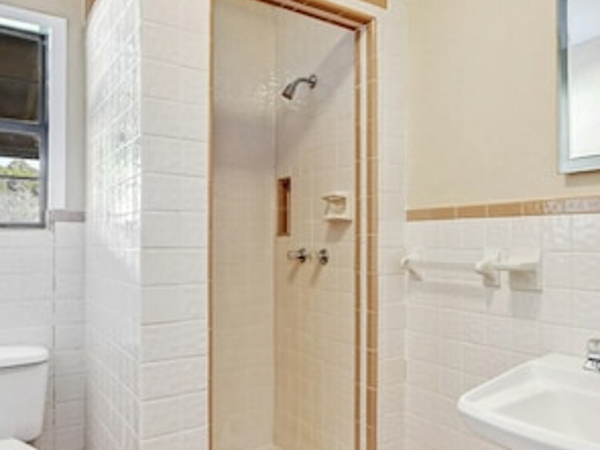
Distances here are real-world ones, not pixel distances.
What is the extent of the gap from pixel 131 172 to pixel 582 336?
1.49 metres

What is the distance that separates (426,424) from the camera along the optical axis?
2.02 m

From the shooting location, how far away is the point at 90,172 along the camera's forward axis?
251 cm

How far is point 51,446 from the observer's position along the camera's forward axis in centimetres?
253

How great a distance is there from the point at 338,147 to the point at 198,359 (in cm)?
114

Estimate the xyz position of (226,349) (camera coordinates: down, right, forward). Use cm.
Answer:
(67, -36, 291)

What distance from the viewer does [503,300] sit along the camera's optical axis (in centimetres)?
170

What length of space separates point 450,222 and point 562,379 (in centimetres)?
75

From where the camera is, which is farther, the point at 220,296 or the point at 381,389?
the point at 220,296

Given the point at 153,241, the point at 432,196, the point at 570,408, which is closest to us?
the point at 570,408

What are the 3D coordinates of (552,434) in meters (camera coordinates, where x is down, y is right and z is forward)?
(0.44, 0.53, 1.02)

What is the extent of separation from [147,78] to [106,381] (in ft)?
3.70

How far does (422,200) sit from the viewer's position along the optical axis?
2102 mm

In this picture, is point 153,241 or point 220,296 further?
point 220,296

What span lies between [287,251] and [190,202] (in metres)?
1.17

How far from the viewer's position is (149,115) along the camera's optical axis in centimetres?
173

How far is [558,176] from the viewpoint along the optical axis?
60.9 inches

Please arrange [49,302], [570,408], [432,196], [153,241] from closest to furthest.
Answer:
1. [570,408]
2. [153,241]
3. [432,196]
4. [49,302]

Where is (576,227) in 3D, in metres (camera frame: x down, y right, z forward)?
(0.01, 0.83, 1.47)

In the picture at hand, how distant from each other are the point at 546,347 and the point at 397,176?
930 mm

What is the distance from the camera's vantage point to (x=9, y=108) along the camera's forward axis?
8.44 ft

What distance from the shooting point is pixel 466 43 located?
192cm

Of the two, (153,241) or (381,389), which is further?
(381,389)
